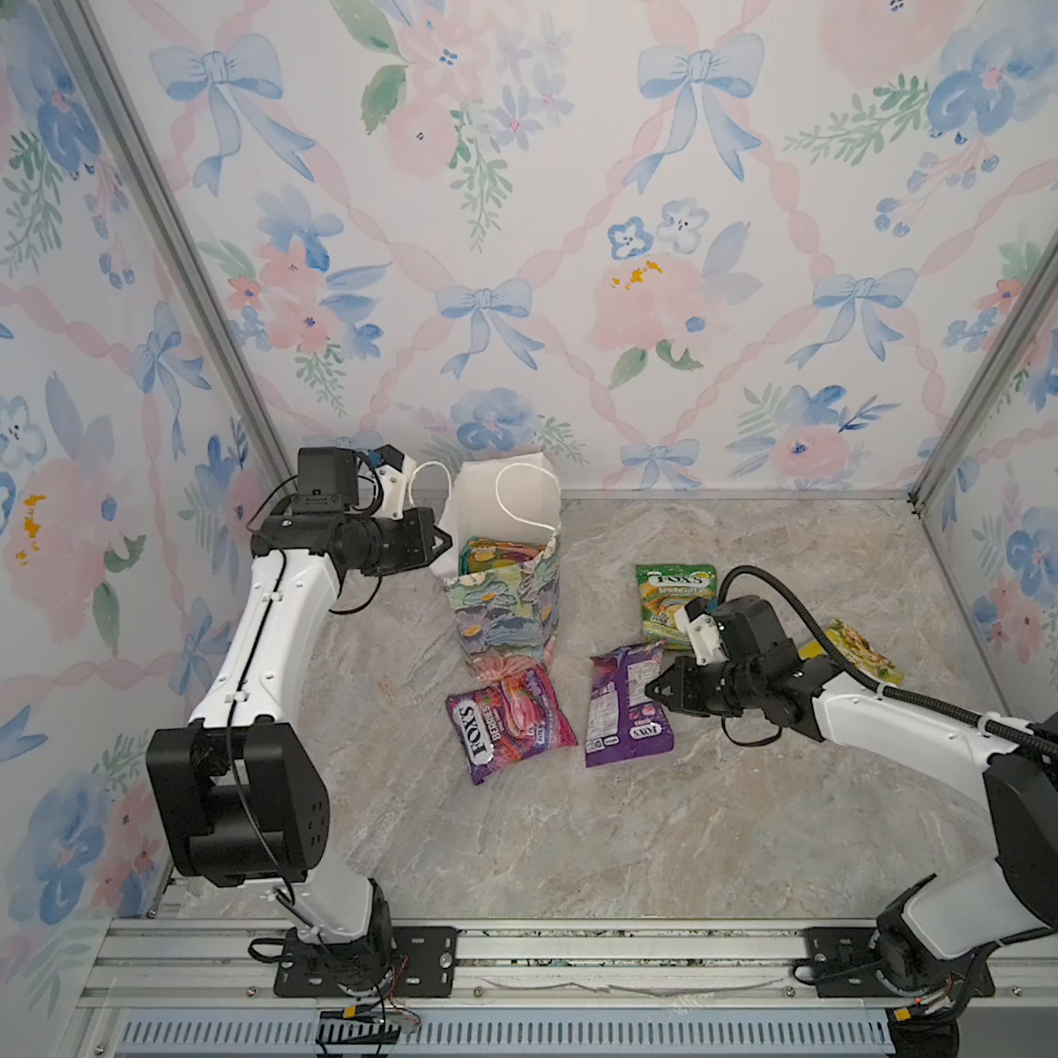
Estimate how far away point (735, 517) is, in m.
1.20
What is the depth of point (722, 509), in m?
1.22
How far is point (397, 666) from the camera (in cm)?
100.6
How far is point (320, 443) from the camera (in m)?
1.18
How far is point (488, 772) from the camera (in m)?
0.88
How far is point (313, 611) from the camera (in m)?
0.56
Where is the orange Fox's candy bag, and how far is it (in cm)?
(477, 556), 98.1 cm
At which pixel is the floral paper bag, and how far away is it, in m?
(499, 536), 1.006 m
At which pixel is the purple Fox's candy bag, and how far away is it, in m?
(513, 717), 0.912 m
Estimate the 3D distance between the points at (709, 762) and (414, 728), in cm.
41.8
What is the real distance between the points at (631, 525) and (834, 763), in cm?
51.5
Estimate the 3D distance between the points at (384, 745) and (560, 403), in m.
0.62
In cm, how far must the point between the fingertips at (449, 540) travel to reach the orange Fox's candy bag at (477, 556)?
13.4
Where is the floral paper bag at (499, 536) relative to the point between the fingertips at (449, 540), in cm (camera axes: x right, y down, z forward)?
4.8, -1.2, 15.6
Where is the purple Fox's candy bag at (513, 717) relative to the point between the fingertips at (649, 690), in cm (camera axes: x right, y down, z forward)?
-18.5, 4.2, 2.8
